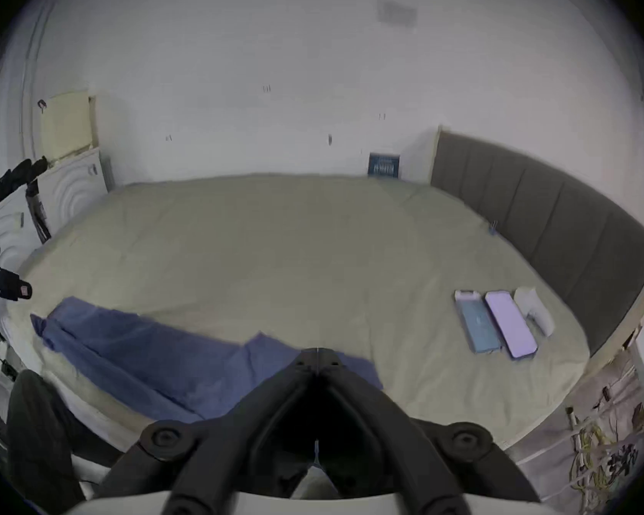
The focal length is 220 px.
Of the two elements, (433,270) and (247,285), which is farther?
(433,270)

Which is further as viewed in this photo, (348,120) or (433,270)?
(348,120)

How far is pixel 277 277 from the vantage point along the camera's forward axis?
43.4cm

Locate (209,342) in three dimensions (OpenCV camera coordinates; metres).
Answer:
(-0.172, 0.132, 0.291)

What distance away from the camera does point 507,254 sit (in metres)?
0.499

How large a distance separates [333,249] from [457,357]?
0.353 metres

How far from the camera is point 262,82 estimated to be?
2.849 ft

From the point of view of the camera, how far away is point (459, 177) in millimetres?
844

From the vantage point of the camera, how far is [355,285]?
0.426 metres

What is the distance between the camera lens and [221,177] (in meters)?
1.132

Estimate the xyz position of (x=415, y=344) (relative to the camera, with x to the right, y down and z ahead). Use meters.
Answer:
(0.153, 0.142, 0.319)

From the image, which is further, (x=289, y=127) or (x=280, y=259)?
(x=289, y=127)

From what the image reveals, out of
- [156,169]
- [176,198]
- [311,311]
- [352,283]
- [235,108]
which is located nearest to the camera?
[311,311]

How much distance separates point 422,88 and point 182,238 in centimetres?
132.7

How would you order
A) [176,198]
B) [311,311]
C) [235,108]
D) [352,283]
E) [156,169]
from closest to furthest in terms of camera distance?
1. [311,311]
2. [352,283]
3. [176,198]
4. [235,108]
5. [156,169]

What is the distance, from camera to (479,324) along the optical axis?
1.112 feet

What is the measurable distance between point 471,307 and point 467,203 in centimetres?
61.4

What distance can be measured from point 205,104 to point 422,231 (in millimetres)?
1265

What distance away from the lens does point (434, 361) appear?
291 millimetres

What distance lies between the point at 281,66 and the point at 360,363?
1278 mm

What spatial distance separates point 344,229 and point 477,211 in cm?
58.1

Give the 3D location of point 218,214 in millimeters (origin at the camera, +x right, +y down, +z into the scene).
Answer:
(-349, -146, 674)

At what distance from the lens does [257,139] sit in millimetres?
1053
